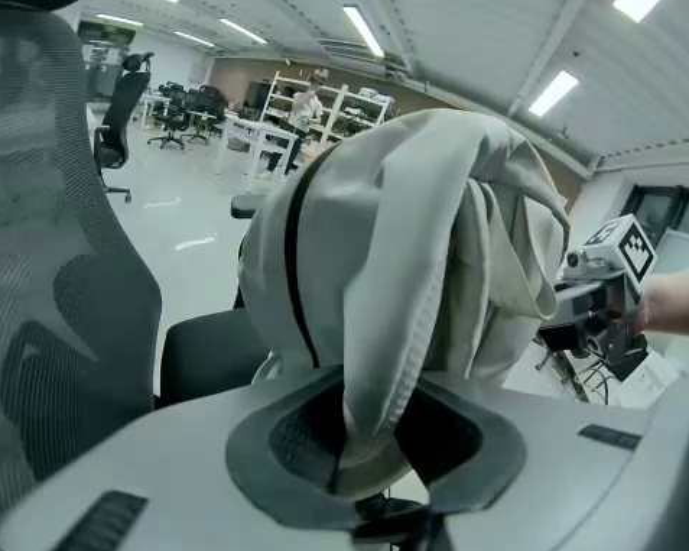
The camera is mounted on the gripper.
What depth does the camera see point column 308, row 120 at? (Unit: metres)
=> 2.73 meters
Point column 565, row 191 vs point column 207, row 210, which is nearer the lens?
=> Point column 207, row 210
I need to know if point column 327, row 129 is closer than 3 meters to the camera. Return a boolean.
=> False
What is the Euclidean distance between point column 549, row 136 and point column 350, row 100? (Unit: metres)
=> 3.75 meters
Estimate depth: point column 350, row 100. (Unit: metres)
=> 3.52 meters
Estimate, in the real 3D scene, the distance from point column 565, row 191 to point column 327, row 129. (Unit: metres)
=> 4.72 meters
